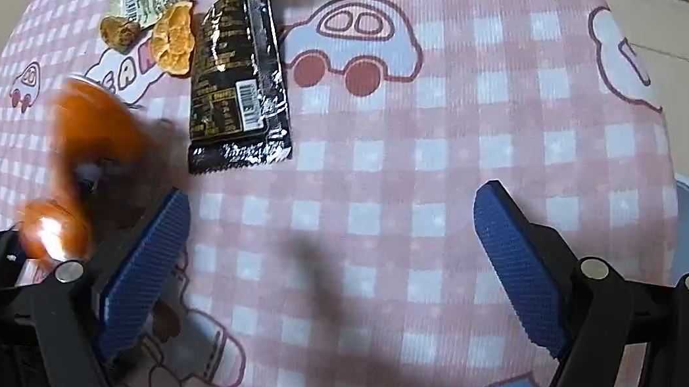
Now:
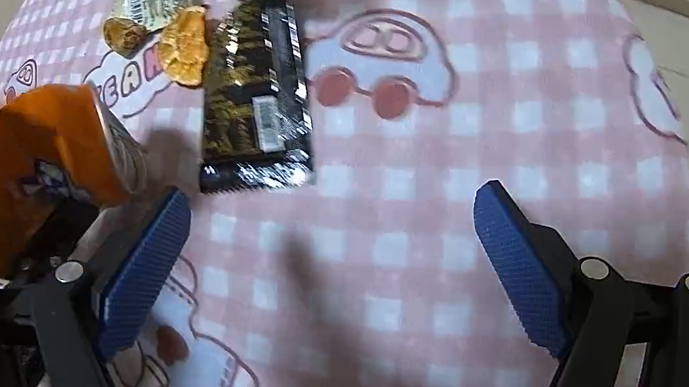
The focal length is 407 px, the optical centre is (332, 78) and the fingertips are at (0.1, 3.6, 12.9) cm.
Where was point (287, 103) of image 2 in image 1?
[266, 85]
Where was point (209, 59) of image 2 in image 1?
[196, 49]
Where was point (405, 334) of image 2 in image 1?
[380, 301]
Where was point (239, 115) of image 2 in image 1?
[223, 98]
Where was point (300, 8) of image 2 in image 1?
out of view
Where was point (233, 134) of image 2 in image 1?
[218, 116]
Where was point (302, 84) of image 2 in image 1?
[279, 67]
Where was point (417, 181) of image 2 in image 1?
[387, 152]
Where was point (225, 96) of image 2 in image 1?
[210, 82]
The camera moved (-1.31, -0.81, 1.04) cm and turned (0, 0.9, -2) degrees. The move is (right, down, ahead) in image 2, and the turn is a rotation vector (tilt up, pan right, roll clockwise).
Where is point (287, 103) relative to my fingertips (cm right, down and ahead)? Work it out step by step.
Match in image 1: (266, 85)
Lens distortion: small
Corrected for the turn = (266, 85) rotated by (0, -0.9, 2) degrees = (259, 83)
Shift in x = 259 - 287 = -28 px
Pixels from centre = 259 - 332 = -73 px
Depth = (focal length * move right - pixels from centre * move ahead) / shift = (407 * (-1.31) - (-73) * 1.04) / (-28) = (-533.17 - (-75.92)) / (-28) = -457.25 / (-28) = 16.3 cm
Right of the camera = (x - centre x) * depth / focal length = (287 - 332) * 16.3 / 407 = -1.8 cm
Down from the camera = (y - centre y) * depth / focal length = (103 - 78) * 16.3 / 407 = 1.0 cm
From the fingertips = (right, down, depth) - fingertips = (-1.8, 1.0, 16.3) - (0.1, 3.6, 12.9) = (-1.9, -2.6, 3.4) cm
Would closing now pinch that exact spot? no
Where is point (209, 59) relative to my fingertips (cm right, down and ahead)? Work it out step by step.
Match in image 1: (196, 49)
Lens distortion: too large to triangulate
Estimated depth ~ 17.7 cm
Right of the camera ~ -5.5 cm
Down from the camera ~ -0.9 cm
From the fingertips = (right, down, depth) - fingertips = (-5.5, -0.9, 17.7) - (0.1, 3.6, 12.9) = (-5.6, -4.5, 4.8) cm
Would closing now pinch that exact spot? no
